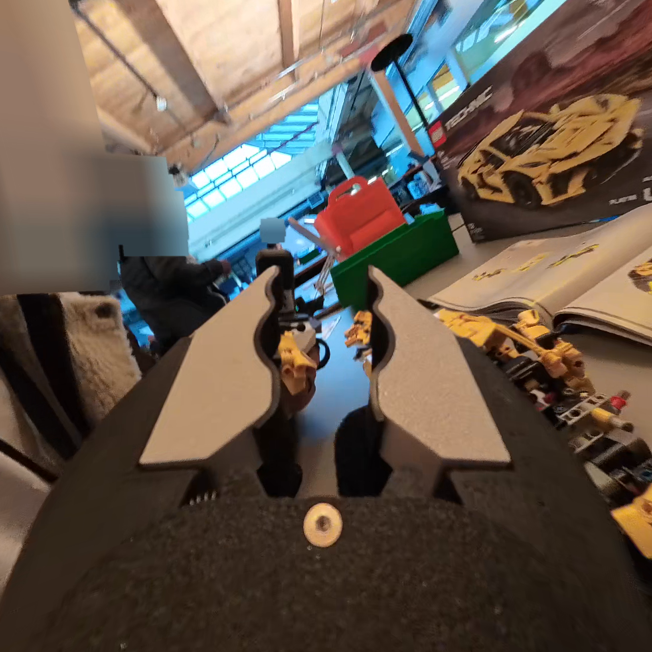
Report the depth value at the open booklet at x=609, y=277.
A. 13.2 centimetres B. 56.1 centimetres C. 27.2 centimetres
C.
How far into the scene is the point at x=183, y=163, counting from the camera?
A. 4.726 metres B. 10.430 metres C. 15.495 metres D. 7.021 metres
A.
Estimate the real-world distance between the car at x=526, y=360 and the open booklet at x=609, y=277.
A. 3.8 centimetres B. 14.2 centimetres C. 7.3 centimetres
B.
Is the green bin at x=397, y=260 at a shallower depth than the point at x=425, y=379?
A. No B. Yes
A.
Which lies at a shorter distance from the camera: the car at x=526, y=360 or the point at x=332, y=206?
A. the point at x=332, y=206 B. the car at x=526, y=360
B.
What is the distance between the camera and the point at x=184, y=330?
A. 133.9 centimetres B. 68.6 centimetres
A.
